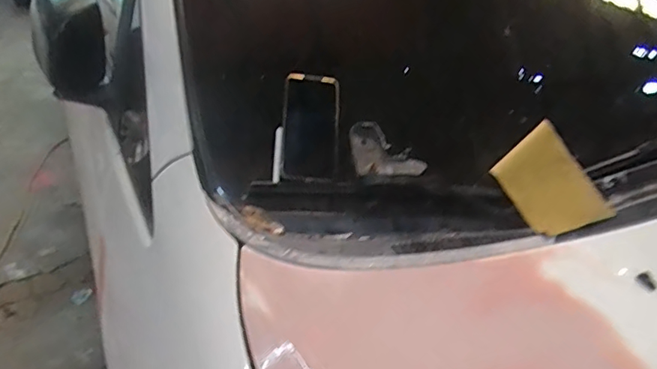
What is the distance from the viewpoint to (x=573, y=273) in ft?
2.108

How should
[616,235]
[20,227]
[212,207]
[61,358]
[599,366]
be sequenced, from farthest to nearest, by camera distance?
[20,227], [61,358], [616,235], [212,207], [599,366]

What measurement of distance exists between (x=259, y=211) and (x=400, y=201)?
0.639ft

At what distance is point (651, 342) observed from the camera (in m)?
0.581

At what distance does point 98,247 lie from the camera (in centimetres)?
91.8

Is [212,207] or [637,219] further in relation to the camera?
[637,219]

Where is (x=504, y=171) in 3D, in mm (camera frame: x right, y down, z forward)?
(260, -19, 762)

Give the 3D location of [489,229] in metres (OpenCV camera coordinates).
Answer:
(0.224, 0.062, 0.716)

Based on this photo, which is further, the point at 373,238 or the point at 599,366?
the point at 373,238

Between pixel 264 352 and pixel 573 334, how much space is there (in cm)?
33.9

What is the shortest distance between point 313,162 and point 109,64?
51.4 centimetres

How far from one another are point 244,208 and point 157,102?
0.228 meters

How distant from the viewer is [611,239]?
705 millimetres

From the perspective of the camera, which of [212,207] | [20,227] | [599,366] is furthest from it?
[20,227]

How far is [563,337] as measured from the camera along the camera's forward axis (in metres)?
0.562

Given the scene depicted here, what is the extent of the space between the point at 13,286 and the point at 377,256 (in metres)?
2.079

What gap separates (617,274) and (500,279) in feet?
0.524

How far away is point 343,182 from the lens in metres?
0.708

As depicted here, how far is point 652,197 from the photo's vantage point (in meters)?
0.820

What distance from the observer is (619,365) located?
1.803 feet

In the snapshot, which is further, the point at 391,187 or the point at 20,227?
the point at 20,227

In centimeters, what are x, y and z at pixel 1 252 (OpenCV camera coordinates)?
(-145.9, 30.3, 229.9)

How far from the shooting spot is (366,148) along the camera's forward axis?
744 millimetres
